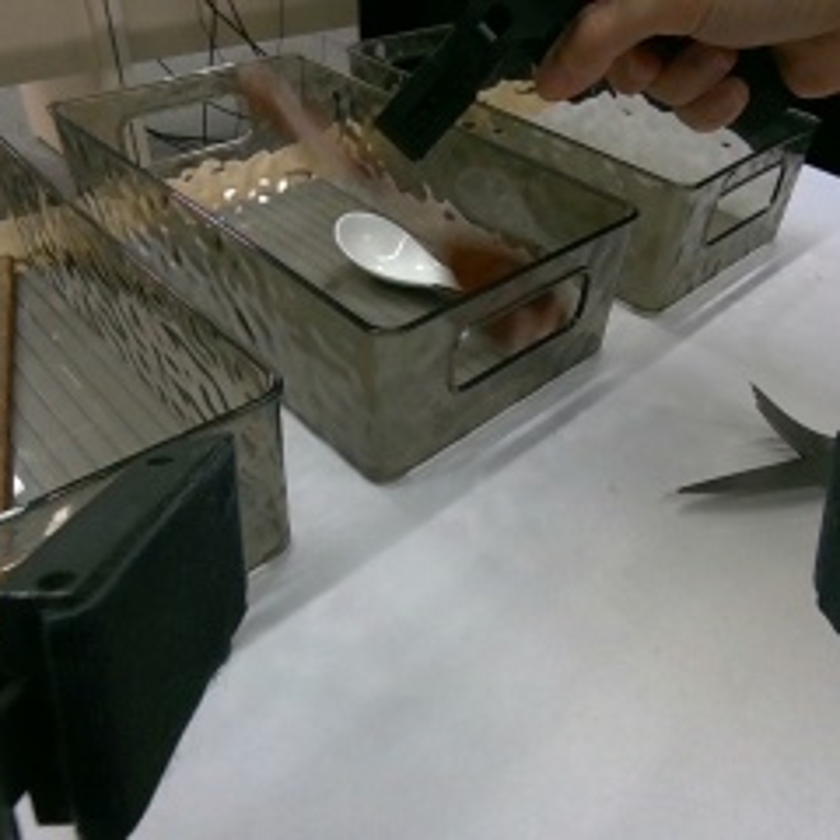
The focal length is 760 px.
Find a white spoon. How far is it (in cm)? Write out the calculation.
Location: (383, 250)
Opposite edges: (339, 219), (444, 289)
Size in pixels = sqrt((444 - 339)^2 + (289 - 219)^2) = 126 px
True size: about 7.1 cm
Distance from the camera = focal length * true size / size in pixels = 760 * 7.1 / 126 = 42.8 cm
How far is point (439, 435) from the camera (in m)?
0.313
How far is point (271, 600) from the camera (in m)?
0.264
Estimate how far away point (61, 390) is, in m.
0.329
